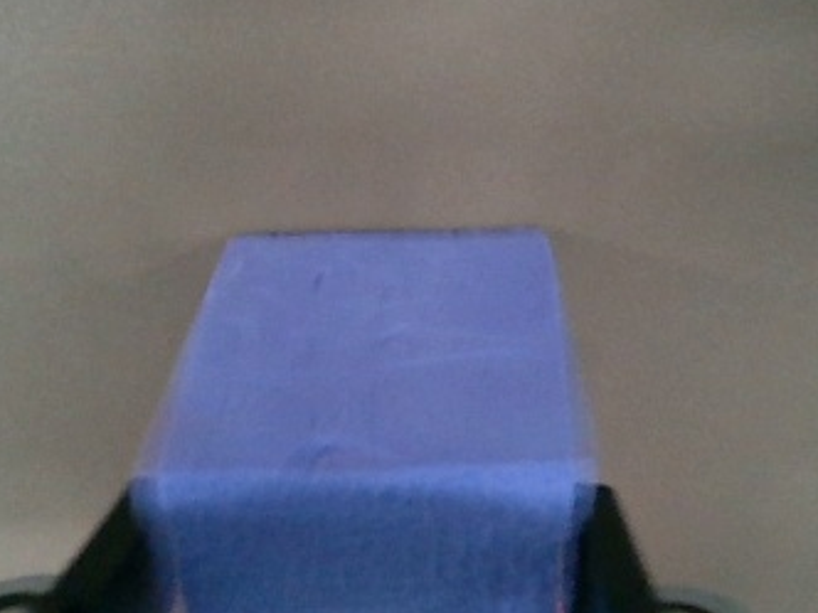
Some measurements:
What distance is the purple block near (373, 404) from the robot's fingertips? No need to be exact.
My estimate: 0.04 m.
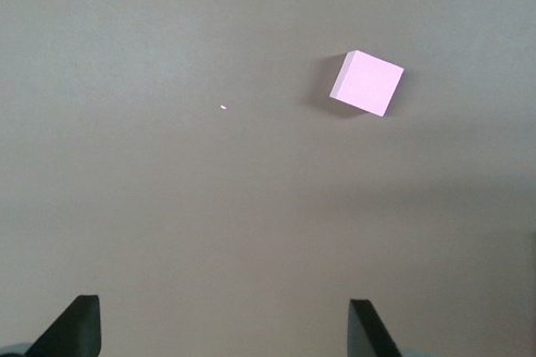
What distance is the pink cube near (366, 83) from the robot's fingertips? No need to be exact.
My estimate: 0.38 m.
